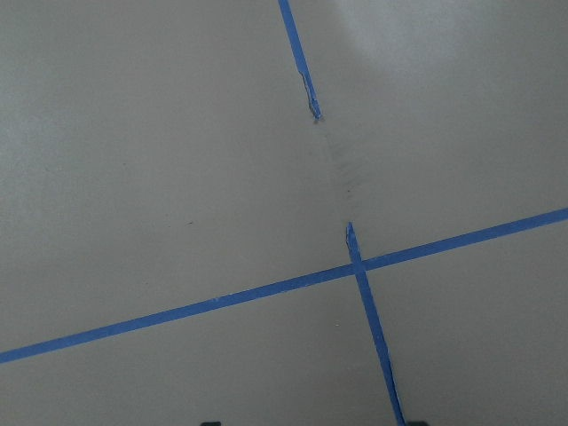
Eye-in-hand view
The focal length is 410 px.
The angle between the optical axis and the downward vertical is 12 degrees.
